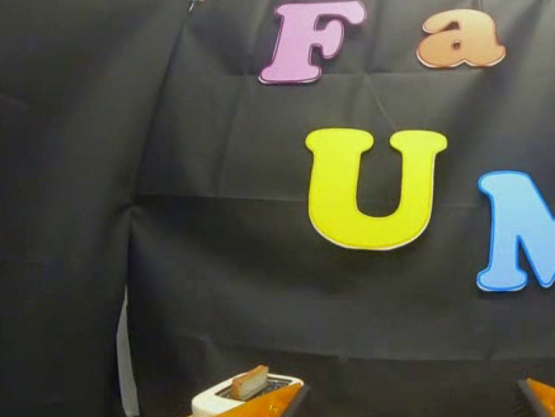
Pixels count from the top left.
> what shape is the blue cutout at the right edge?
It's shaped like a capital M, partly cut off by the frame.
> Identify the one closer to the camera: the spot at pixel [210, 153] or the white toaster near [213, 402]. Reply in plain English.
From the camera's viewpoint, the closer of the spot at pixel [210, 153] and the white toaster near [213, 402] is the white toaster near [213, 402].
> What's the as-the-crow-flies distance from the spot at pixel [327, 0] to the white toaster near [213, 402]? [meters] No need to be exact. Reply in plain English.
The distance from the spot at pixel [327, 0] to the white toaster near [213, 402] is 1.20m.
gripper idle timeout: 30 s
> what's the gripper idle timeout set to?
It's set to 30 s.
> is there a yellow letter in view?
Yes, there is.
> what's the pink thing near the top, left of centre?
It's a cutout letter F.
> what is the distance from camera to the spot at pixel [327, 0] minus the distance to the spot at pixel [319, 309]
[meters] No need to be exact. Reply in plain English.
Subtracting the depth of the spot at pixel [319, 309] from that of the spot at pixel [327, 0] gives 0.27m.
